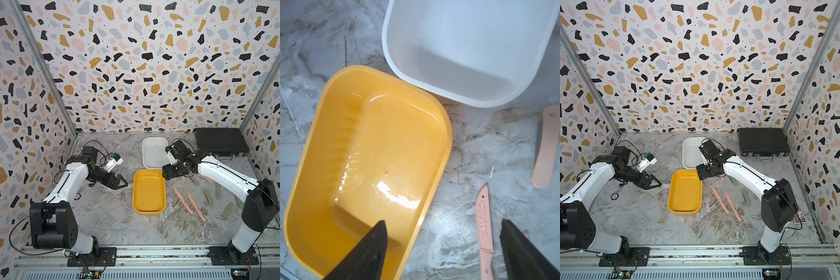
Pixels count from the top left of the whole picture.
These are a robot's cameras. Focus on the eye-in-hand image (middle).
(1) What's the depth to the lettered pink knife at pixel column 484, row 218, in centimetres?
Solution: 20.8 centimetres
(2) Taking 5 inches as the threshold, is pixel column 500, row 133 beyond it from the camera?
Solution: yes
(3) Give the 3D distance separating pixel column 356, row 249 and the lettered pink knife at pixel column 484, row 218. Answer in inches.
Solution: 7.3 inches
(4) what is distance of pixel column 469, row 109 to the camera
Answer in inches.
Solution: 8.4 inches
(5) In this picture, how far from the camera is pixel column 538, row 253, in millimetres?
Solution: 61 millimetres
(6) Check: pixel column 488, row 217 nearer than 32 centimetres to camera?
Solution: yes
